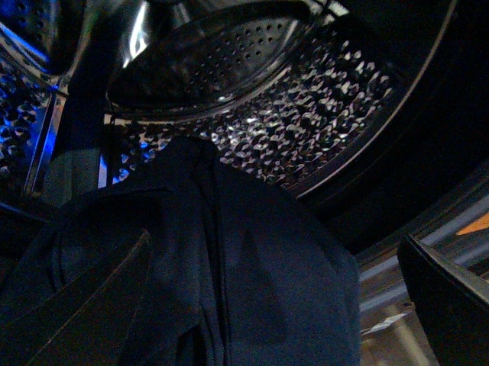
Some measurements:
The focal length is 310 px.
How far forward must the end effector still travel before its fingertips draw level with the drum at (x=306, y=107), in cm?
40.7 centimetres.
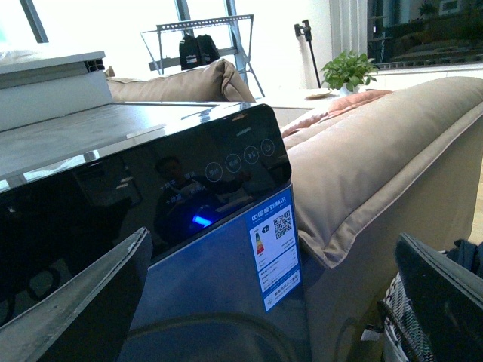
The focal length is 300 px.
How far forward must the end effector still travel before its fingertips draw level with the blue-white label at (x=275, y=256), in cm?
17.9 centimetres.
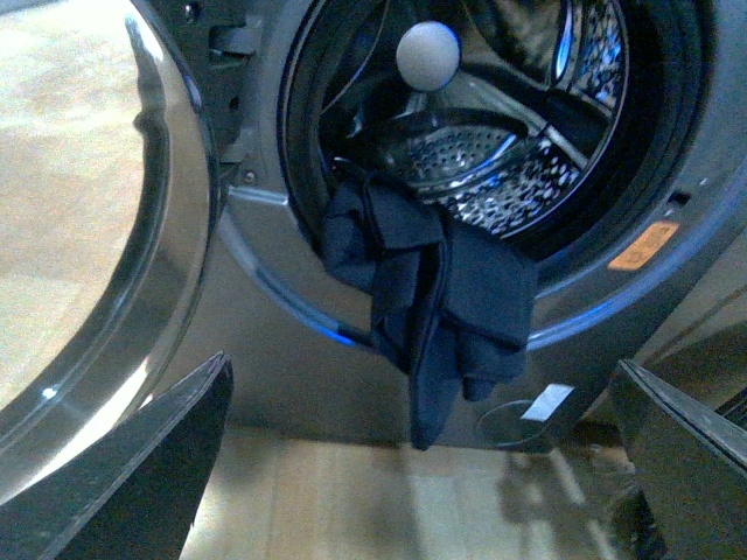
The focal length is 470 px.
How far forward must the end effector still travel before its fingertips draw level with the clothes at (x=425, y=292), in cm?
27.9 centimetres.
